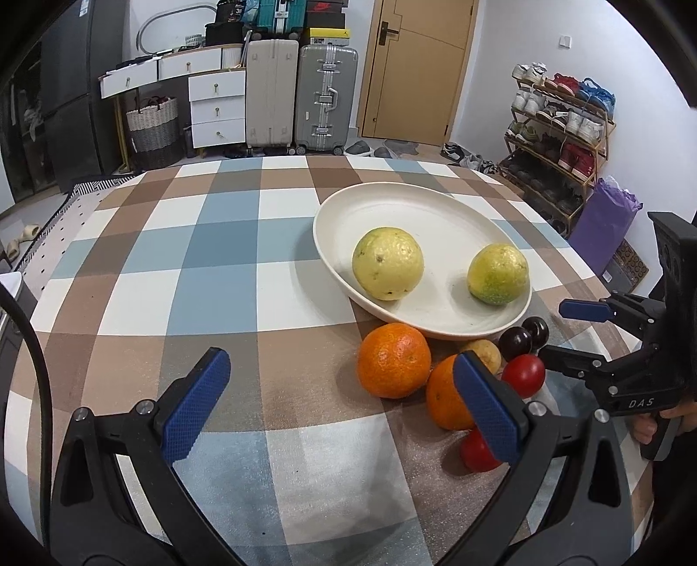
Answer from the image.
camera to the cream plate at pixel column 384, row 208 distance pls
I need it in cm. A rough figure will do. 28 cm.
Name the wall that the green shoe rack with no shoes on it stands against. The shoe rack isn't green or empty; it is brown, is filled with shoes, and stands against the white wall on the right.
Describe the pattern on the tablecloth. It has a checked pattern of blue, brown and white squares.
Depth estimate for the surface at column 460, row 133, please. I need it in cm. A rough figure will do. 244 cm.
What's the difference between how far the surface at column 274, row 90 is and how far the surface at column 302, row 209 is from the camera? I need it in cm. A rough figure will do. 104 cm.
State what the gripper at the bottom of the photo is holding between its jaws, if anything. It isn't holding anything, as the space between its open jaws is empty.
